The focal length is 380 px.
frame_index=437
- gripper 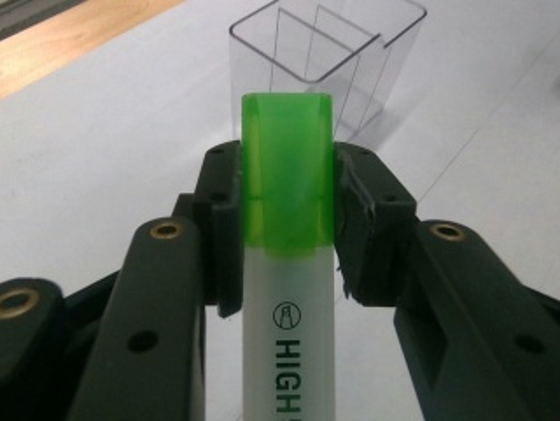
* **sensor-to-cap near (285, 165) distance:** 90 millimetres.
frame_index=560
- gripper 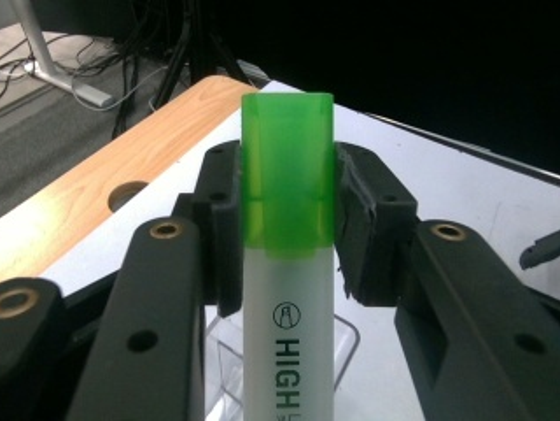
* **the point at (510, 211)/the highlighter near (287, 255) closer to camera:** The highlighter near (287, 255).
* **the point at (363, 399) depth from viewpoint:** 254 millimetres.
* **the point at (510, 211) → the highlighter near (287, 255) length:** 374 millimetres.
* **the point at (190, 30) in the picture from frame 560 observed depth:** 1300 millimetres.
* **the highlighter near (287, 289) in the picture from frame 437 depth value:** 87 millimetres.
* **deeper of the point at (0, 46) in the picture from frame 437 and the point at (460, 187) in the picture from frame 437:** The point at (0, 46) in the picture from frame 437.
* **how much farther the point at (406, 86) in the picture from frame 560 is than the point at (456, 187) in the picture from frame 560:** 487 millimetres.
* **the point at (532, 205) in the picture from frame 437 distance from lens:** 287 millimetres.
